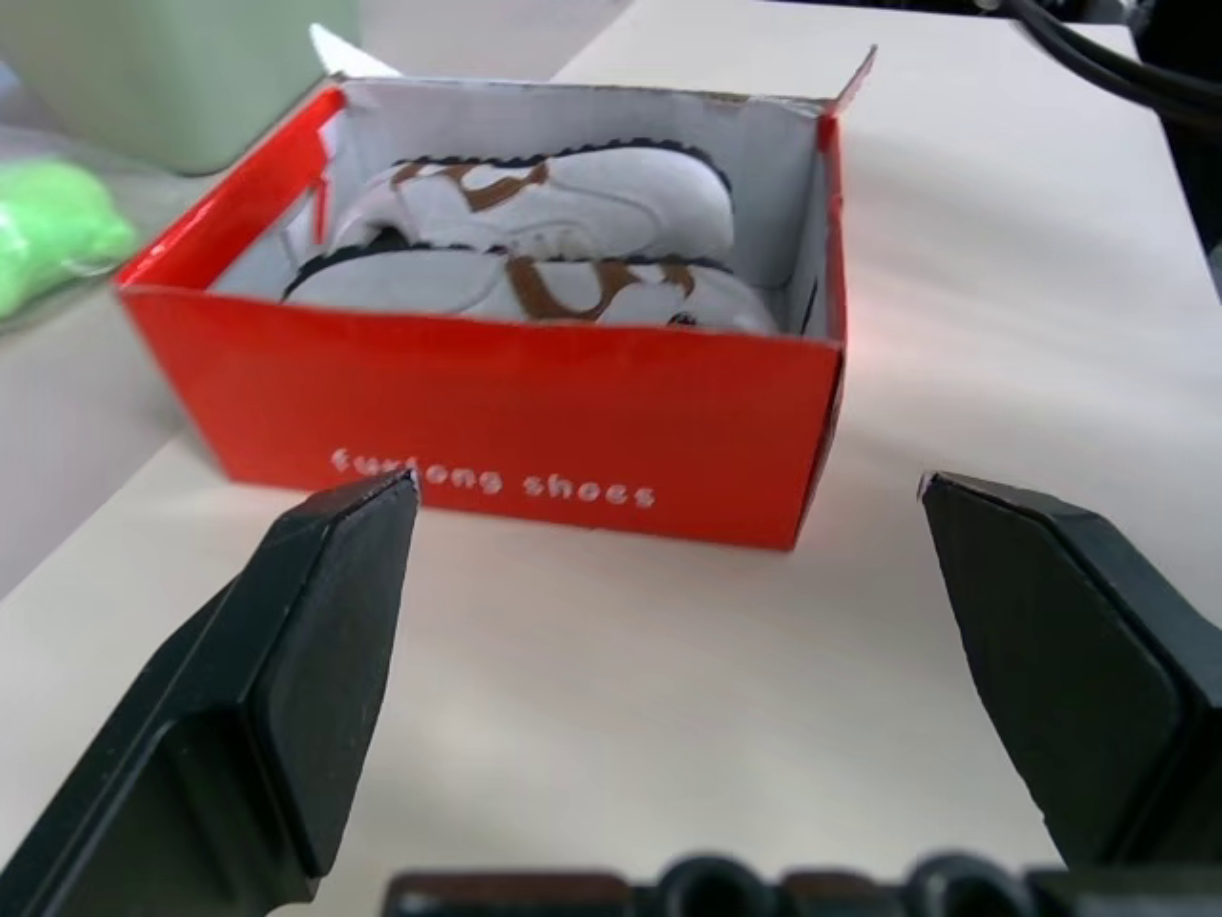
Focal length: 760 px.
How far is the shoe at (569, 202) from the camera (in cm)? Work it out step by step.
Physical span ≈ 14.3 cm
Edge pixels: (354, 202), (730, 202)
Span in the image = 730 − 354 = 376 px
Depth = focal length × physical span ÷ span in the image = 760 × 14.3 ÷ 376 = 28.9 cm
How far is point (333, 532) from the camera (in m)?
0.076
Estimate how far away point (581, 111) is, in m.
0.287
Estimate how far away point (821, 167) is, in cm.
26.6
